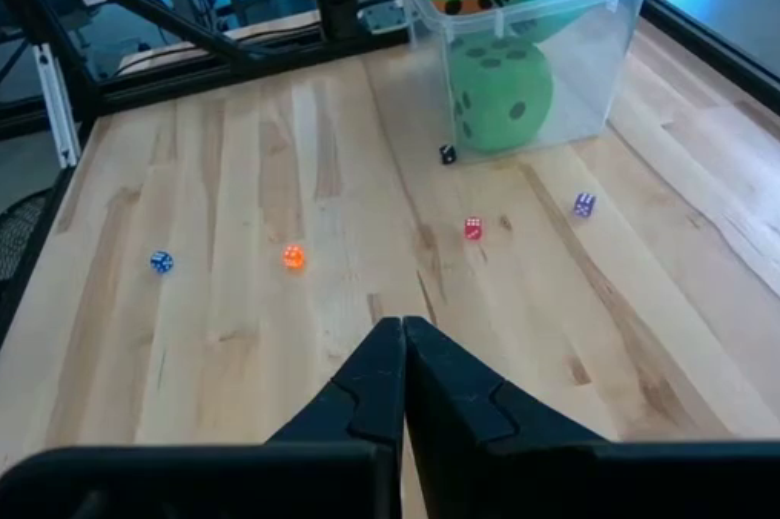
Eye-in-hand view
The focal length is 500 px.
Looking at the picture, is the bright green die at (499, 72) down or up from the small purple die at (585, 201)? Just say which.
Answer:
up
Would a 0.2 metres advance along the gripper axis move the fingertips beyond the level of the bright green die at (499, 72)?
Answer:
Nope.
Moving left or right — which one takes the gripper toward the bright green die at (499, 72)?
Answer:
right
